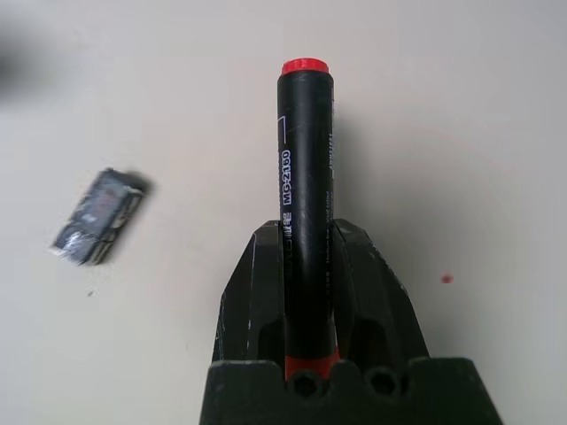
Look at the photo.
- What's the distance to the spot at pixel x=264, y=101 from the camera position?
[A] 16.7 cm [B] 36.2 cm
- [A]
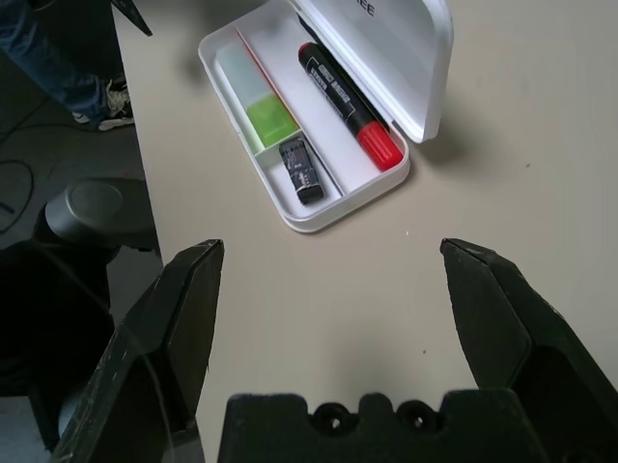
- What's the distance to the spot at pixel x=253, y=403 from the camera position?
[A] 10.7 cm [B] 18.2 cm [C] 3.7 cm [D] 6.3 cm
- [D]
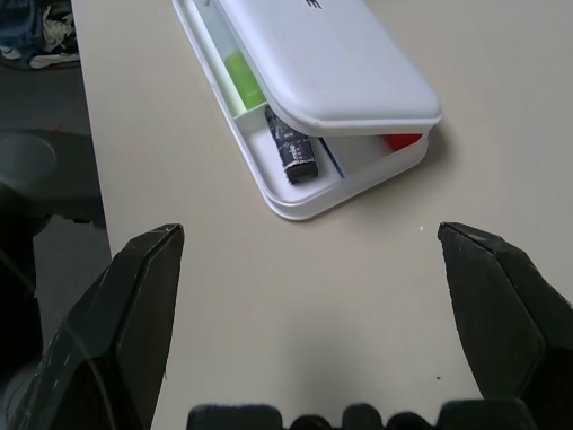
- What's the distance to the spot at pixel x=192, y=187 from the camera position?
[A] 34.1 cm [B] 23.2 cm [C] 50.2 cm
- [B]
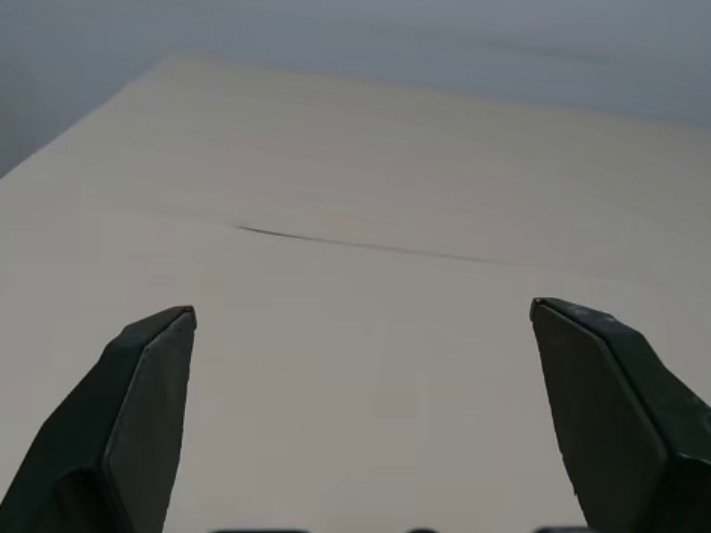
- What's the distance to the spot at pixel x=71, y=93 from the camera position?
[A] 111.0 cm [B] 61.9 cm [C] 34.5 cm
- [A]
